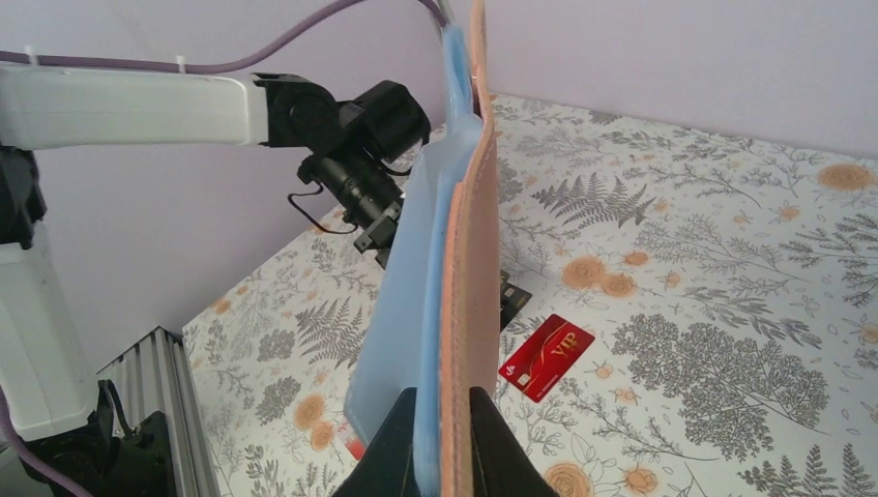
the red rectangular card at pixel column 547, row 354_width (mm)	50
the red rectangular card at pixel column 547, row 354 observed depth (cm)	42.9
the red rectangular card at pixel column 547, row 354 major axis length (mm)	83
